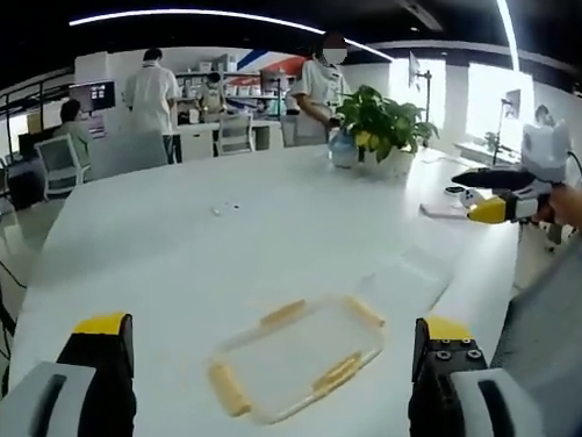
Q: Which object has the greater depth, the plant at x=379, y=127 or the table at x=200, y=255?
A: The plant.
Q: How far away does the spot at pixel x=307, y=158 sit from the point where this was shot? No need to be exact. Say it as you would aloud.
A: One hundred eleven centimetres.
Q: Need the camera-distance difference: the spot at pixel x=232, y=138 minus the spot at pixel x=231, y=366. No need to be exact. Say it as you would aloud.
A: Two hundred eighty-five centimetres.
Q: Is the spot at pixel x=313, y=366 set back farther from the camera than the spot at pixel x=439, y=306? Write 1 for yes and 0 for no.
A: 0
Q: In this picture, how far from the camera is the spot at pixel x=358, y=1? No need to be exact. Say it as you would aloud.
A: Three hundred sixteen centimetres.
